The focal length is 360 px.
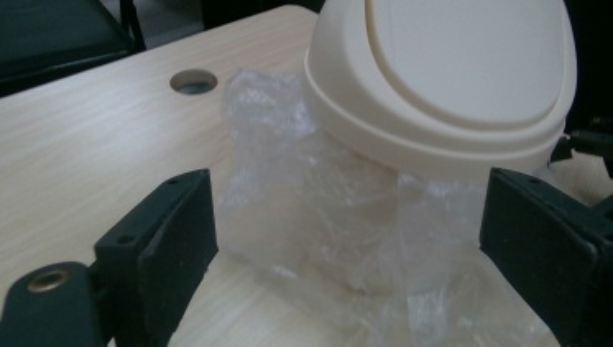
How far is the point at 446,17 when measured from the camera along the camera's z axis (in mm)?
144

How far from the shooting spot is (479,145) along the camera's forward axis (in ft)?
0.459

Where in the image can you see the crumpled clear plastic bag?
(327, 216)

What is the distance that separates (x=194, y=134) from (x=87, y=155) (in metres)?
0.088

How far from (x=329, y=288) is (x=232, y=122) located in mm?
124

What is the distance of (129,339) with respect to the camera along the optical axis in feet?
0.223

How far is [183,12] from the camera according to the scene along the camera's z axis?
184.4 centimetres

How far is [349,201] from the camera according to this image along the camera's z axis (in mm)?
175

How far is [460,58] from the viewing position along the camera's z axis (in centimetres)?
14.3

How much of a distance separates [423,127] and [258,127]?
0.276ft

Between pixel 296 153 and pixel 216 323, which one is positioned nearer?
pixel 296 153

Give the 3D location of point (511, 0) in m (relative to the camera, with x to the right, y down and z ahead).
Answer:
(0.088, -0.074, 0.149)

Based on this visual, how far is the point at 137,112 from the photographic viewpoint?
1.124 feet

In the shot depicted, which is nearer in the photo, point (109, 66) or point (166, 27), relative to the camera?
point (109, 66)

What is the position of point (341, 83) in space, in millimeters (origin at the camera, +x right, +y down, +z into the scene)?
(15, -39, 152)

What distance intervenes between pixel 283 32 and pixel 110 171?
1.008ft

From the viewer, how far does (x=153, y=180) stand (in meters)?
0.290

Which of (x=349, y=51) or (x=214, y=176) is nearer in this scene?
(x=349, y=51)
